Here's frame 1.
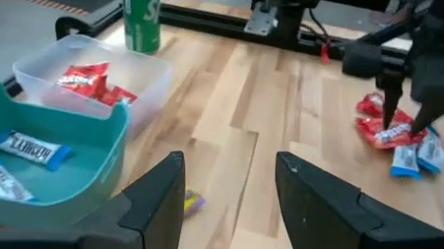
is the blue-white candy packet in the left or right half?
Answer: right
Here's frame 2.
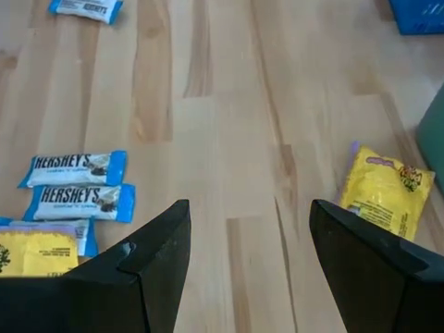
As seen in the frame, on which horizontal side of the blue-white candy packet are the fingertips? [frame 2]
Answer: right
